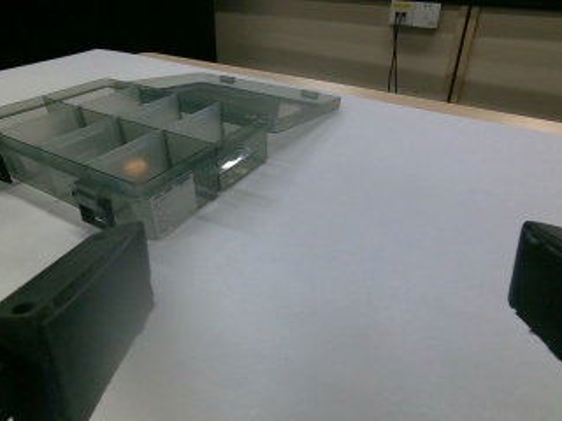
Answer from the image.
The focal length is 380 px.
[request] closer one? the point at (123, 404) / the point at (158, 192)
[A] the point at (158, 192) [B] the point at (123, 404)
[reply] B
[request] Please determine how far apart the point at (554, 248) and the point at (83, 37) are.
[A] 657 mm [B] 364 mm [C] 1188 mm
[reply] C
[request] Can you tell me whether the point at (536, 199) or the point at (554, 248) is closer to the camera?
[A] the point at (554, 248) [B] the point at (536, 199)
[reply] A
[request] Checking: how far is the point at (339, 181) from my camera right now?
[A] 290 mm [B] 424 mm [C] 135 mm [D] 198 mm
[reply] A
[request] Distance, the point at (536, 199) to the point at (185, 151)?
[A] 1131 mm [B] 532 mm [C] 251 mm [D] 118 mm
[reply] C
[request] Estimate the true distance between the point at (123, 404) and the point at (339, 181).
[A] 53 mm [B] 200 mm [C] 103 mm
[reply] B
